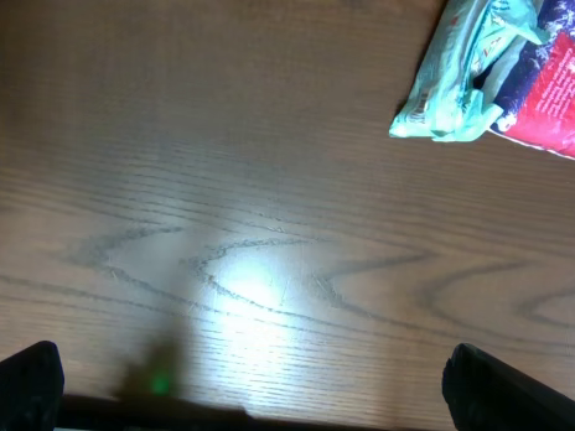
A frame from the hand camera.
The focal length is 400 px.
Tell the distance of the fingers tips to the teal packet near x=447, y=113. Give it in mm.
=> I estimate 233 mm.
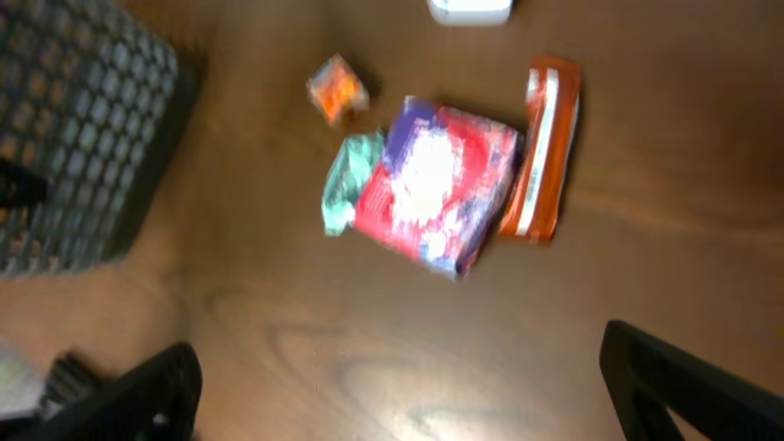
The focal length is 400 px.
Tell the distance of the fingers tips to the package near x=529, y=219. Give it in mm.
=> I estimate 274 mm.
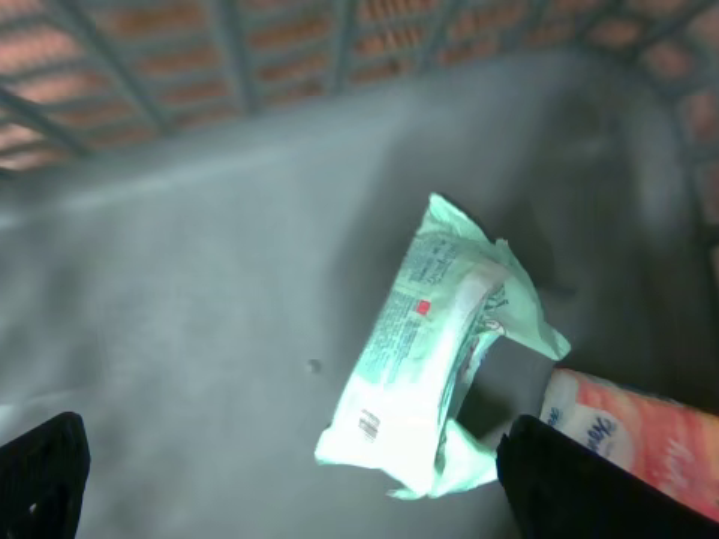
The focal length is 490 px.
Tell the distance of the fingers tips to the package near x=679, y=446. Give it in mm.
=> I estimate 192 mm.
